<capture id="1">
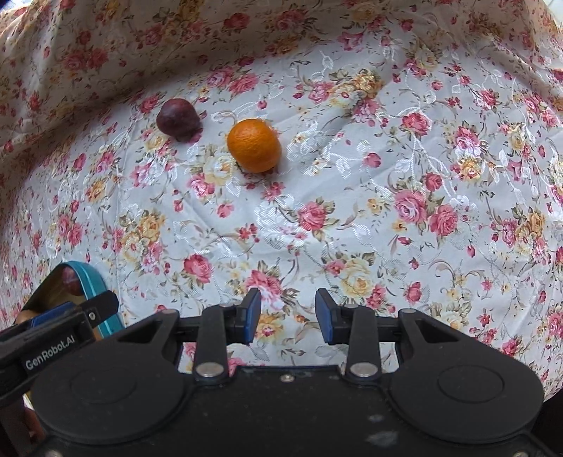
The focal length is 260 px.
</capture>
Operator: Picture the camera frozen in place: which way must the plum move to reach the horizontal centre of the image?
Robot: right
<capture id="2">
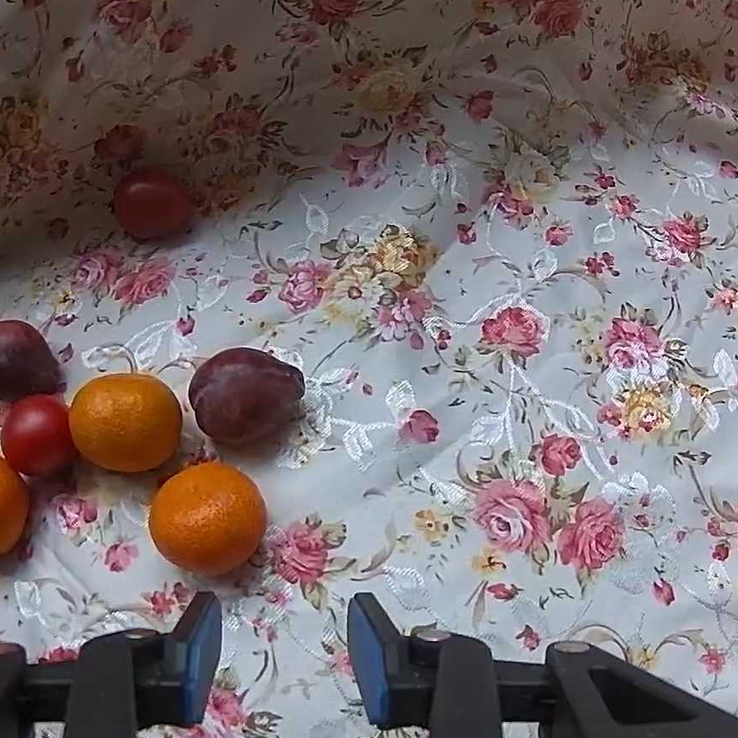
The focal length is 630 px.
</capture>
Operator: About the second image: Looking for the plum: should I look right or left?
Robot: left
